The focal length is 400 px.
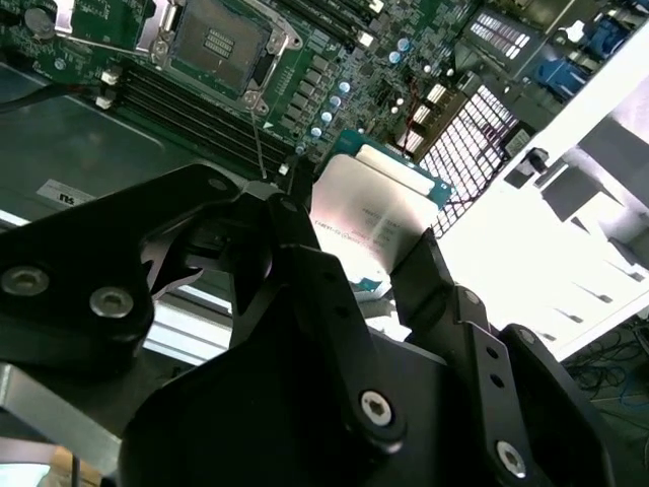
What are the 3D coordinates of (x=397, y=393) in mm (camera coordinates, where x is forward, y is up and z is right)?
(70, -27, 13)

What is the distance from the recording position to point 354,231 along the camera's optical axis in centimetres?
14.7

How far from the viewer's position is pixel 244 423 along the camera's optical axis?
6.2cm

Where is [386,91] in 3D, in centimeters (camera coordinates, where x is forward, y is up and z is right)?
(29.3, 10.9, 4.7)

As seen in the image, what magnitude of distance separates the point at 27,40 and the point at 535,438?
0.374m

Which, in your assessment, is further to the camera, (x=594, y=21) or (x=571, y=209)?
(x=571, y=209)

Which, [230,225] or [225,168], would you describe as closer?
[230,225]

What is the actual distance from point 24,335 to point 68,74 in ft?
1.025

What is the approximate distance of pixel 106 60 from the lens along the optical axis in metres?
0.291

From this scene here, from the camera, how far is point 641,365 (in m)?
1.730

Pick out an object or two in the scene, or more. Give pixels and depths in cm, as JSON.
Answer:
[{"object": "cpu", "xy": [377, 218], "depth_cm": 14.6}]

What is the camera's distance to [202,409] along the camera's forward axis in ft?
0.201

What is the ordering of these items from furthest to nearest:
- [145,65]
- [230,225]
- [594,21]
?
[145,65] > [594,21] > [230,225]

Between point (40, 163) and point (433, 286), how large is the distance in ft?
0.827

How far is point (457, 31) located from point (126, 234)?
275mm

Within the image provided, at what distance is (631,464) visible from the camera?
8.4 centimetres

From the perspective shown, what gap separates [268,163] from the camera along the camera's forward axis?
1.080ft

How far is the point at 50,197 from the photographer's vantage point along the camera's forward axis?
0.235 meters
